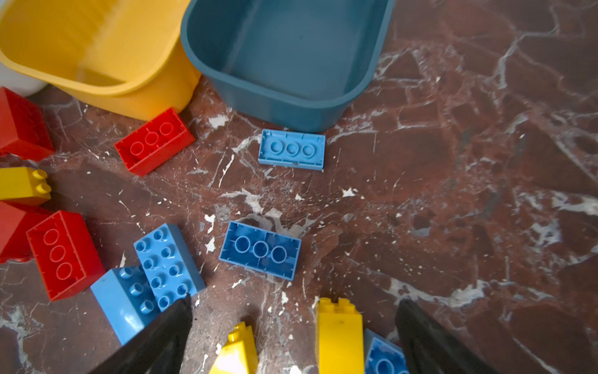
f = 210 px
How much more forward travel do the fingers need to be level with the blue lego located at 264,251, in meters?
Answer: 0.081 meters
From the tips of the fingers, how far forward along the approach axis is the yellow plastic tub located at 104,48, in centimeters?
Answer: 23.5 centimeters
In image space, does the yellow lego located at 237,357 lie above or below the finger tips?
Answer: below
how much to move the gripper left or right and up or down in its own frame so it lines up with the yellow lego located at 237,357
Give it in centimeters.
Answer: left: 3.7 centimeters, down: 8.3 centimeters
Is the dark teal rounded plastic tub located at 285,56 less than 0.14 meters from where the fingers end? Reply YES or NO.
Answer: NO
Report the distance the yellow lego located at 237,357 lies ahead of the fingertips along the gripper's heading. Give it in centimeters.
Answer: 2.3 centimeters
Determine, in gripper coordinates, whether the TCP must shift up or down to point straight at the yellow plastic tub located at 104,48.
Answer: up
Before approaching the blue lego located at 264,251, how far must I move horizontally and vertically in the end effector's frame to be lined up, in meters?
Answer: left: 0.021 meters, down: 0.042 meters
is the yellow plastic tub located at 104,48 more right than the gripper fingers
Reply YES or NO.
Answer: NO
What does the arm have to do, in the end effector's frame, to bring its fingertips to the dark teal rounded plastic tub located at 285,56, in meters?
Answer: left: 0.003 meters, up: 0.105 meters, forward: 0.220 meters
